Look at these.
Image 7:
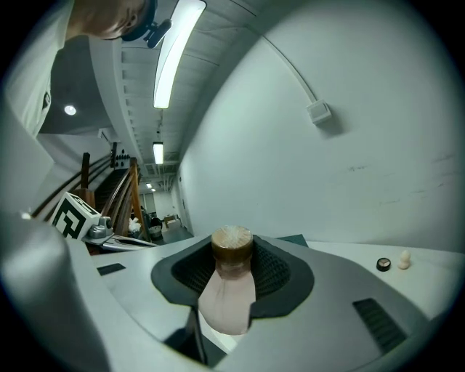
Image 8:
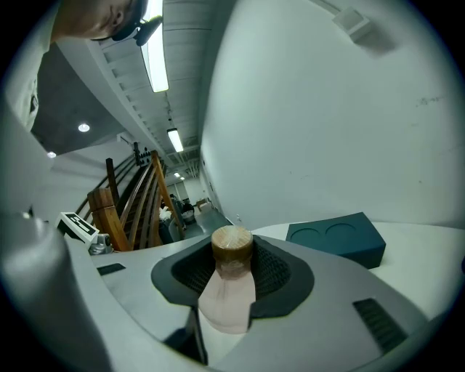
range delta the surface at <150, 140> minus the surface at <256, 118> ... 1.33 m
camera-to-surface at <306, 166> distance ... 0.43 m
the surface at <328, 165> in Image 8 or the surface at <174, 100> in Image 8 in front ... The surface at <328, 165> in Image 8
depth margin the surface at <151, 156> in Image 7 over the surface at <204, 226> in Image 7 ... 1.05 m
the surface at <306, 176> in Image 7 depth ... 0.47 m
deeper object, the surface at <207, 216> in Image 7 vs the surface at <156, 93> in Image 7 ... The surface at <207, 216> in Image 7
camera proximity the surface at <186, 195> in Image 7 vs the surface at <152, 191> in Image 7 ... The surface at <186, 195> in Image 7
